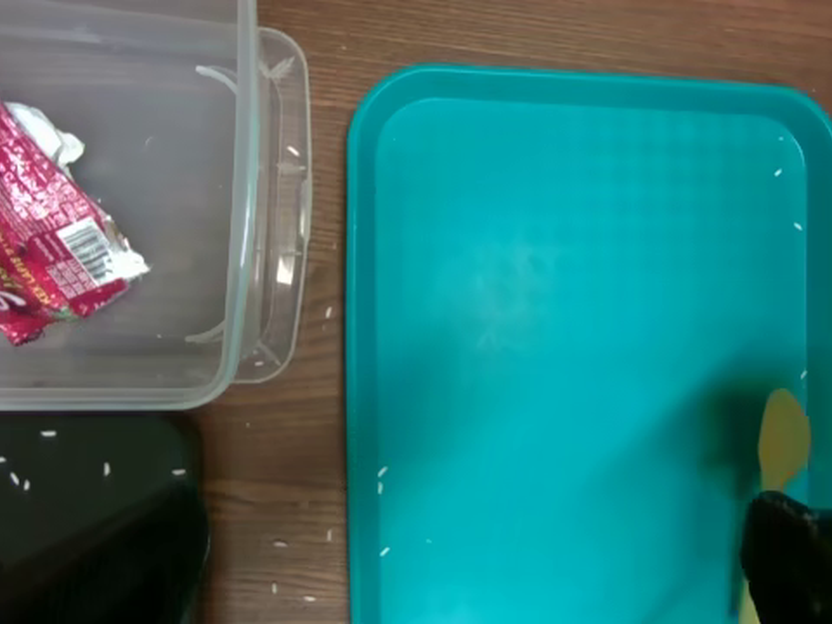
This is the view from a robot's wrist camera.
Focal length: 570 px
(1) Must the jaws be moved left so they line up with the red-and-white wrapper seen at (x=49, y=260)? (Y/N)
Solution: Y.
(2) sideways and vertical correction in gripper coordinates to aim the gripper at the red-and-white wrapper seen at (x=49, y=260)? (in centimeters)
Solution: 20.5 left, 2.3 down
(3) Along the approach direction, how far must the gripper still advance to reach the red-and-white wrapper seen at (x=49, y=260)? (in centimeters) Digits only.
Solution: 18.0
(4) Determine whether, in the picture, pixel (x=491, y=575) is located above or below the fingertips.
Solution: Below.
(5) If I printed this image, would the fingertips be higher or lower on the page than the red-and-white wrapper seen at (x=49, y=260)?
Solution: Lower.
